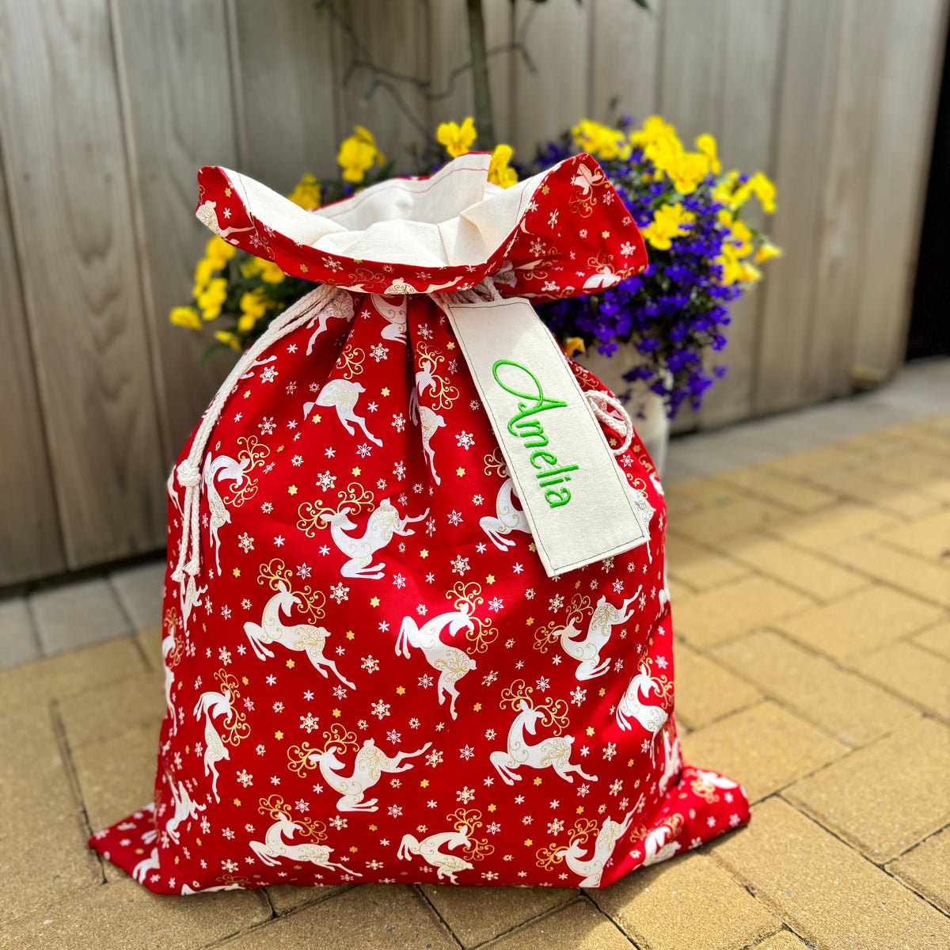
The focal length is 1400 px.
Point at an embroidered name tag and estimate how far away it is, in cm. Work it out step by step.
Pixel: (547, 436)
Endpoints: (484, 303), (602, 557)
Apparent span = sqrt((602 - 484)^2 + (557 - 303)^2) = 280 px
Real span: about 20.9 cm
Distance from the camera = focal length * real span / apparent span = 1400 * 20.9 / 280 = 104.5 cm
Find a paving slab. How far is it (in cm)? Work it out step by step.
Pixel: (814, 688)
Endpoints: (723, 644), (894, 726)
Apparent span = sqrt((894 - 723)^2 + (726 - 644)^2) = 190 px
Real span: about 18.3 cm
Distance from the camera = focal length * real span / apparent span = 1400 * 18.3 / 190 = 134.8 cm
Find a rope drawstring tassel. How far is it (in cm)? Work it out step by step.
Pixel: (210, 421)
Endpoints: (174, 578), (322, 284)
Apparent span = sqrt((322 - 174)^2 + (578 - 284)^2) = 329 px
Real span: about 25.3 cm
Distance from the camera = focal length * real span / apparent span = 1400 * 25.3 / 329 = 107.7 cm
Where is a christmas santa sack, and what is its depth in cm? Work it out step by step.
Pixel: (419, 564)
Endpoints: (403, 878), (454, 160)
Apparent span = sqrt((454 - 403)^2 + (878 - 160)^2) = 720 px
Real span: about 53.7 cm
Distance from the camera = focal length * real span / apparent span = 1400 * 53.7 / 720 = 104.4 cm
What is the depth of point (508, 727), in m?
1.028
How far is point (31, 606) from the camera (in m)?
1.547
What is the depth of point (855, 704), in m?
1.324
